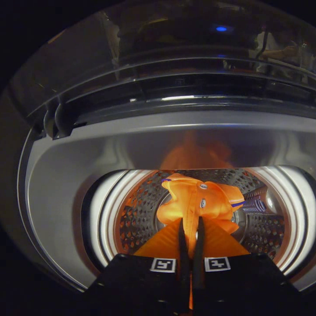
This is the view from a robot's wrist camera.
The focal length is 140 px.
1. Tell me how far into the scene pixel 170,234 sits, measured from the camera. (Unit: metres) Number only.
0.103
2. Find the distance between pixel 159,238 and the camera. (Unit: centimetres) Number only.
9.7
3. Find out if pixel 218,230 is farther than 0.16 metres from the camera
no
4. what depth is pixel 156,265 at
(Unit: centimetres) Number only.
5.7
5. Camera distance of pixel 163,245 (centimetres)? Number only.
8.7
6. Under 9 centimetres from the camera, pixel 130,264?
yes
